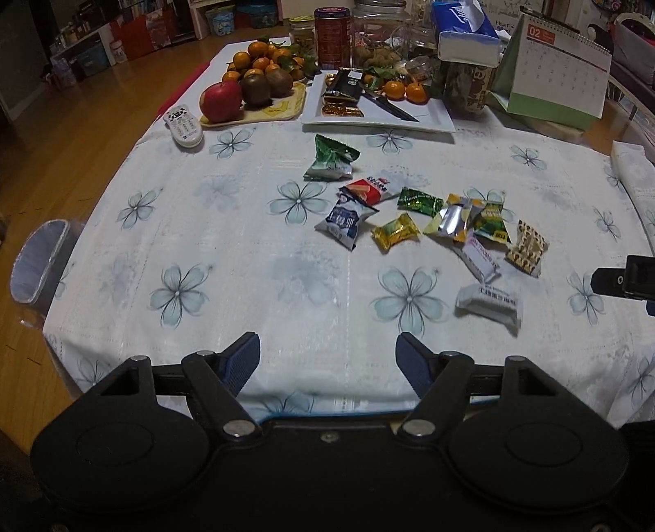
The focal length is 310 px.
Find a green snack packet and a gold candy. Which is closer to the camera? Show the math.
Green snack packet: pixel (335, 157), depth: about 37.5 cm
Gold candy: pixel (399, 229), depth: about 32.5 cm
Compare the depths: 32.5 < 37.5
Closer: gold candy
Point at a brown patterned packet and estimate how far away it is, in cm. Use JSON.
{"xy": [528, 250], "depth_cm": 30.8}
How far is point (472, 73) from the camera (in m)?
0.403
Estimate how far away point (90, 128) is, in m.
1.184
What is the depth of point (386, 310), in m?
0.297
